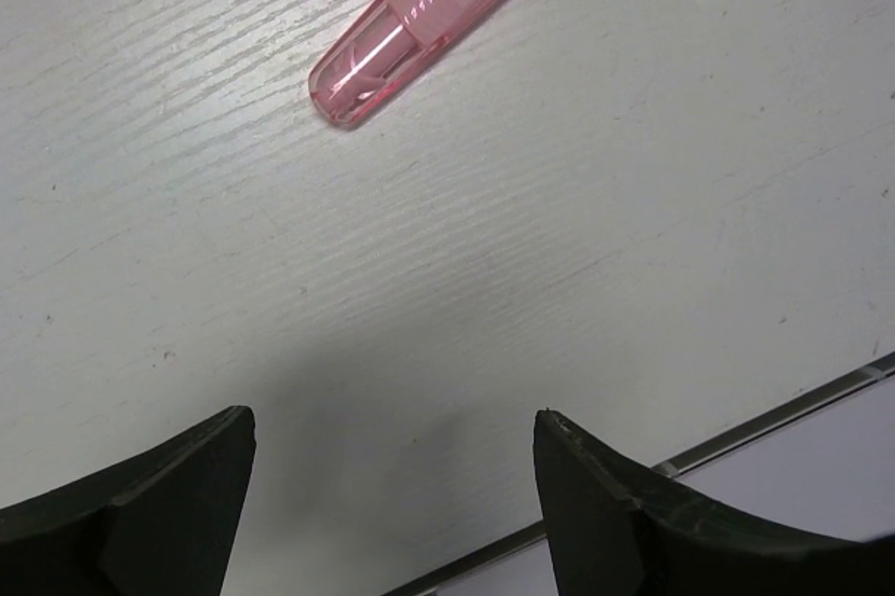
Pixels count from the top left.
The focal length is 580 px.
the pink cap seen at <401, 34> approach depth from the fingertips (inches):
4
